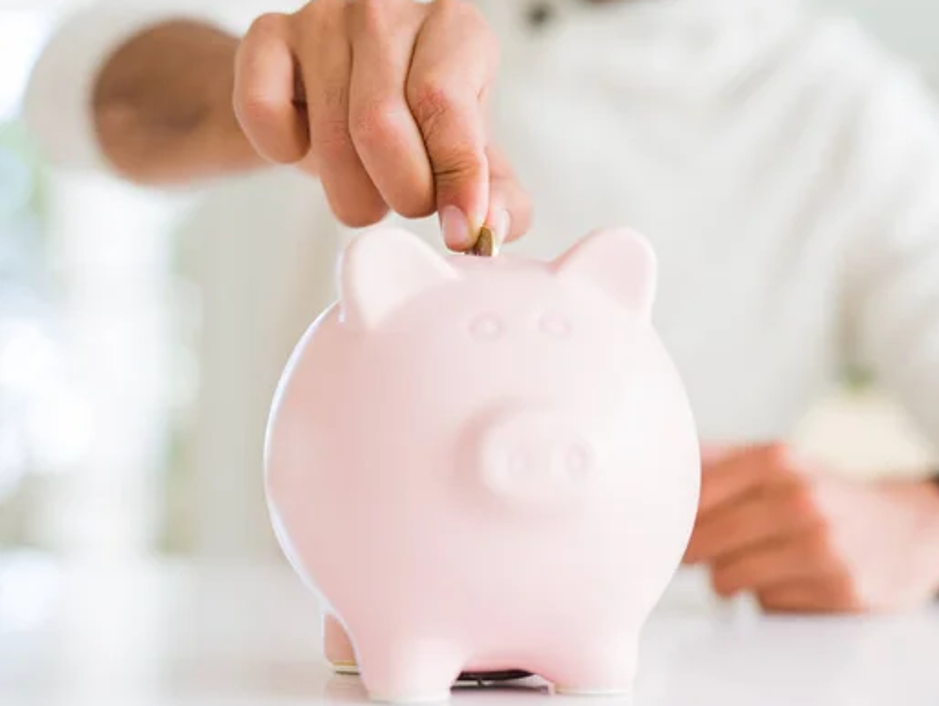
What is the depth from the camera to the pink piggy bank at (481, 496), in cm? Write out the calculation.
Edge pixels: (398, 228), (398, 704)
Real span across the line of sight ≈ 18.5 cm
Span in the image = 704 − 228 = 476 px
Focal length ≈ 1340 px
Depth = focal length × real span / span in the image = 1340 × 18.5 / 476 = 52.1 cm
